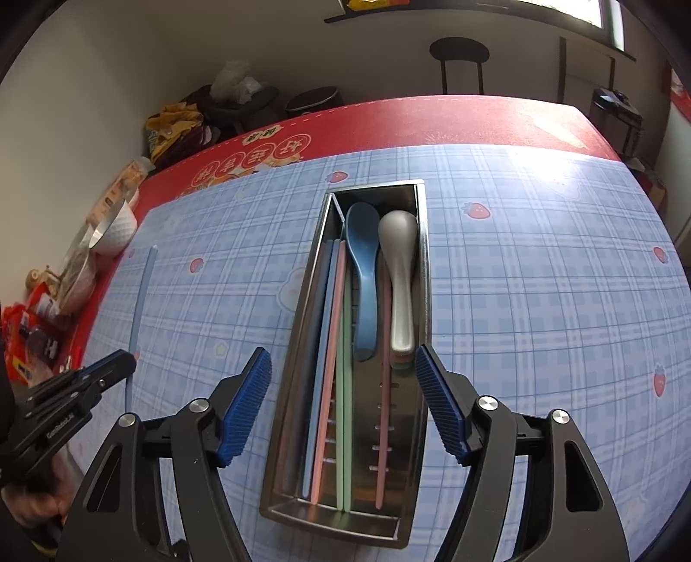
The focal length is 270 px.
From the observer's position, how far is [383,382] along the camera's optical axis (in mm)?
183

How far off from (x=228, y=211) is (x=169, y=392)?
10.46 inches

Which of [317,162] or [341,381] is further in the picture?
[317,162]

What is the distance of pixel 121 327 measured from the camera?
32.4cm

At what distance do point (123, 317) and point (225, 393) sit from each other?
0.41 metres

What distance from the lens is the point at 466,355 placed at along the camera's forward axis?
0.18 meters

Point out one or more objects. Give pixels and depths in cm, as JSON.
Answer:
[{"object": "grey spoon", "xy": [399, 276], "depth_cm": 20.4}, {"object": "metal utensil tray", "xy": [298, 311], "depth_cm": 19.2}, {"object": "blue spoon", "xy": [362, 276], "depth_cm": 21.6}]

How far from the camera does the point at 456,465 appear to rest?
140 millimetres

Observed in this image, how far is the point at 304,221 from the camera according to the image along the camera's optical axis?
0.986ft

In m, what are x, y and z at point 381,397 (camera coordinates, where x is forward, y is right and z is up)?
(0.181, 0.030, -0.080)

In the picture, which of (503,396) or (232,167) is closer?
(503,396)

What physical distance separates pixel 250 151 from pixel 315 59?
0.81m

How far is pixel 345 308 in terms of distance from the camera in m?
0.22

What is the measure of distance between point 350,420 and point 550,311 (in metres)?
0.18

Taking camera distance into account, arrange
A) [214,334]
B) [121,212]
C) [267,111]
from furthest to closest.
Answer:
1. [267,111]
2. [121,212]
3. [214,334]

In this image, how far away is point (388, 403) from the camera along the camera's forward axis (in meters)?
0.17

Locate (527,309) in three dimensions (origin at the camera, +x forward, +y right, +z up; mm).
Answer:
(177, 151, -18)

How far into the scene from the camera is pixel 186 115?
2.498 feet
